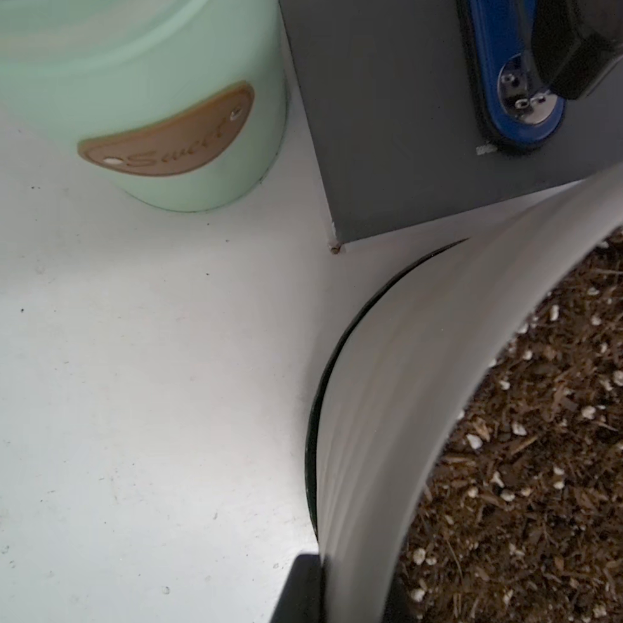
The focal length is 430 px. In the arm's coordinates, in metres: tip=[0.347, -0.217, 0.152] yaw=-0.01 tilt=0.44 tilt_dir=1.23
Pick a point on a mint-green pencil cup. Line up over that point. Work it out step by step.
Mint-green pencil cup: pixel (131, 58)
Where the gripper would land: (345, 575)
Offset right in the picture ≈ -0.046 m
Offset up in the picture ≈ 0.108 m
Picture right, in the arm's axes = (cos(yaw), sin(yaw)) = (cos(-0.01), sin(-0.01)) = (1.000, -0.010)
Picture up, in the arm's axes = (-sin(yaw), cos(yaw)) = (0.010, 1.000)
Move = offset right × picture right + offset up × picture up = -0.046 × (1.000, -0.010) + 0.108 × (0.010, 1.000) = (-0.045, 0.108) m
New position = tip + move = (0.347, -0.217) + (-0.045, 0.108) = (0.302, -0.109) m
Length of the move = √((-0.045)² + 0.108²) = 0.117 m
Already lined up (within 0.02 m)? 0.117 ≥ 0.02, so no
